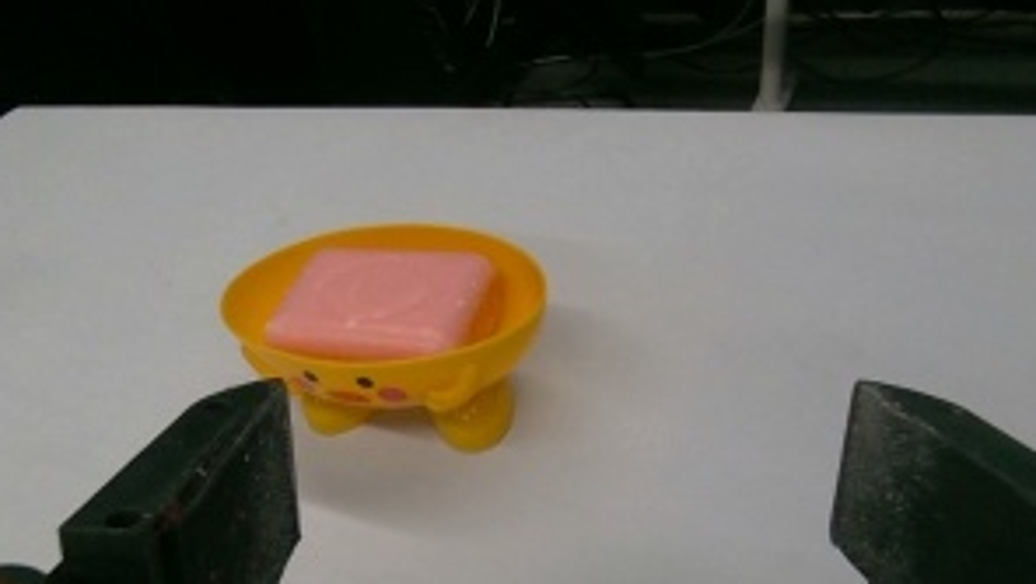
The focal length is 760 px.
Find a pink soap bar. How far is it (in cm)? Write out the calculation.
Position in the image: (376, 302)
Edge pixels: (285, 304), (484, 304)
Span in the image = 484 - 285 = 199 px
Physical span ≈ 7.4 cm
Depth = focal length × physical span / span in the image = 760 × 7.4 / 199 = 28.3 cm
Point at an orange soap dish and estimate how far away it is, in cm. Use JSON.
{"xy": [449, 382], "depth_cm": 25.0}
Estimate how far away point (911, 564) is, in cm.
8.7
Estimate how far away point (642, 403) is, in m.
0.286
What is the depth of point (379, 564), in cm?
26.2
